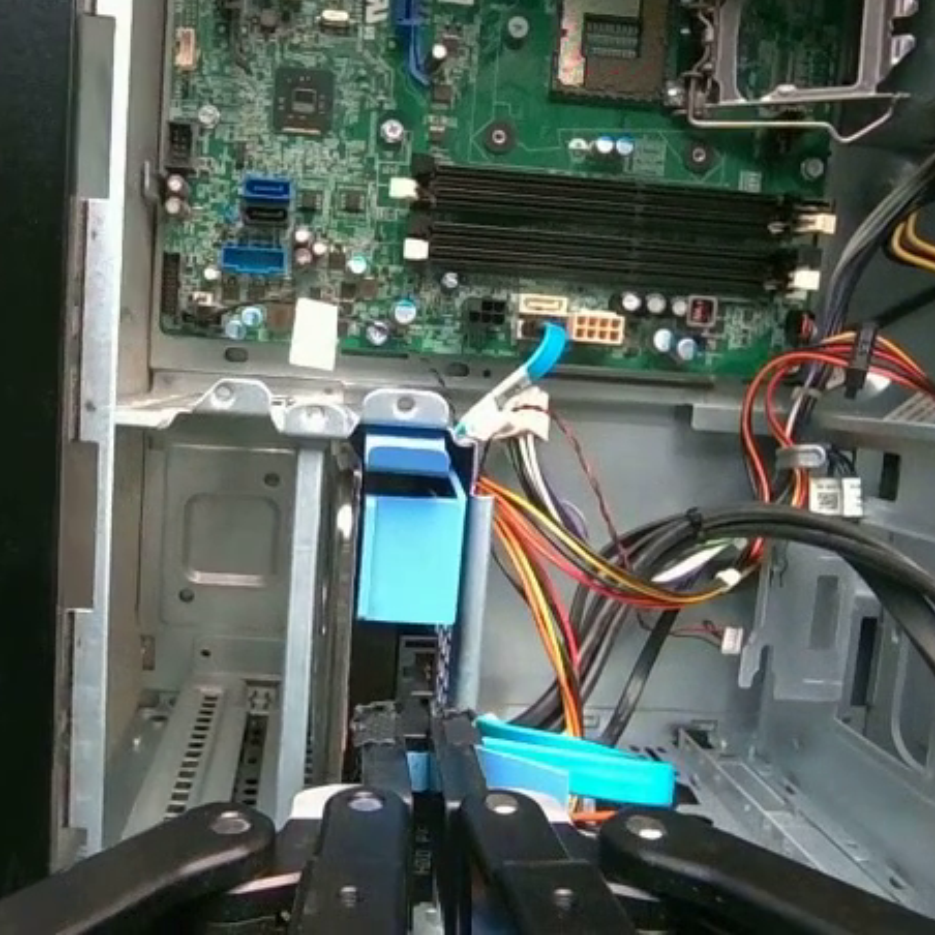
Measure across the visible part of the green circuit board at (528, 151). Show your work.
Actual span: about 24.9 cm
Opposite edges: (164, 151), (828, 151)
Span in the image = 828 - 164 = 664 px
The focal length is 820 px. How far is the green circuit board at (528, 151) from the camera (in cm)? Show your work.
Depth = focal length * actual span / span in the image = 820 * 24.9 / 664 = 30.8 cm
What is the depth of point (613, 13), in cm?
29.9
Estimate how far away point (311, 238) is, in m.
0.298
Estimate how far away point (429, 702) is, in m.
0.178
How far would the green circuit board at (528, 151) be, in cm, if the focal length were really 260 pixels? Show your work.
Depth = focal length * actual span / span in the image = 260 * 24.9 / 664 = 9.8 cm
